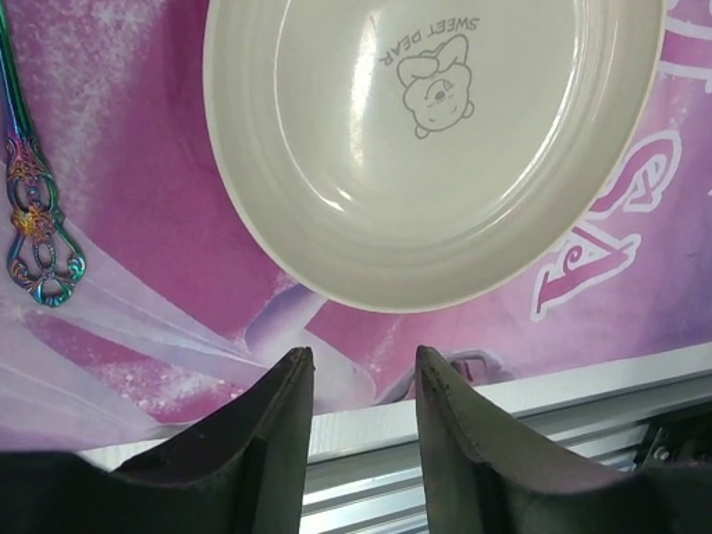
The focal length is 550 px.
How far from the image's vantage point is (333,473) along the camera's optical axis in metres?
0.326

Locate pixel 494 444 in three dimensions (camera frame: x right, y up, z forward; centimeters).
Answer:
(2.1, -2.6, 8.0)

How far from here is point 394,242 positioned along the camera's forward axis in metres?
0.254

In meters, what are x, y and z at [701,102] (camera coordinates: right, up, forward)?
(0.190, 0.090, 0.298)

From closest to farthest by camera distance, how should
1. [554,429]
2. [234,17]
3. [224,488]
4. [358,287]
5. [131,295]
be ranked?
1. [224,488]
2. [234,17]
3. [131,295]
4. [358,287]
5. [554,429]

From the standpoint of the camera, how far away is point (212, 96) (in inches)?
6.94

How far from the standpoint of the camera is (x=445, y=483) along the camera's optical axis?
8.6cm

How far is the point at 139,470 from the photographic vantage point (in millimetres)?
68

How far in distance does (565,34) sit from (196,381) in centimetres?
22.8

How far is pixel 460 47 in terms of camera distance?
22.7cm

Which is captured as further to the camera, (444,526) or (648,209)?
(648,209)

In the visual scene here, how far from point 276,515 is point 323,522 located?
28.2 centimetres

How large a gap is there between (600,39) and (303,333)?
0.190 metres

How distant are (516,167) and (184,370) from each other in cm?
18.4

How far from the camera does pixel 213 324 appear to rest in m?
0.240

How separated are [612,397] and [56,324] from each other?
1.283 feet

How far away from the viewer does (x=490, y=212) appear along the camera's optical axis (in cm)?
27.1

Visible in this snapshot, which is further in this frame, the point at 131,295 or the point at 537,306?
the point at 537,306

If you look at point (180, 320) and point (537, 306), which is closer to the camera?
point (180, 320)

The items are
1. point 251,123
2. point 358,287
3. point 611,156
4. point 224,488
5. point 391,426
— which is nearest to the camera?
point 224,488

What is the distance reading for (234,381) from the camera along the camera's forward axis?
0.257 meters

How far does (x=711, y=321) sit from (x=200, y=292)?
386 mm

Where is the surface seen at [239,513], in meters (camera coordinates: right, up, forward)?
(-0.014, -0.029, 0.063)
